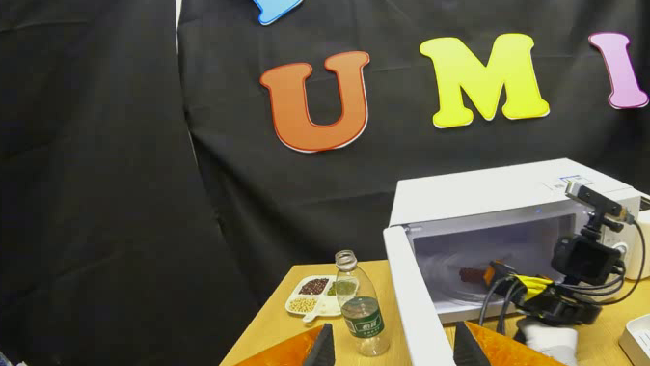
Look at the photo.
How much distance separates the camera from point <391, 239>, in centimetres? approx. 36cm
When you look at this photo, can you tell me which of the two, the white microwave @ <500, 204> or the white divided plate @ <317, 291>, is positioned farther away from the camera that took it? the white divided plate
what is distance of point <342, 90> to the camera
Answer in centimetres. approx. 77cm
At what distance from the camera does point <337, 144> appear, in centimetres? approx. 79cm
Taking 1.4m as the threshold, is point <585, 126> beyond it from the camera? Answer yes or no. no
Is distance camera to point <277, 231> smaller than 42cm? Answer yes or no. no
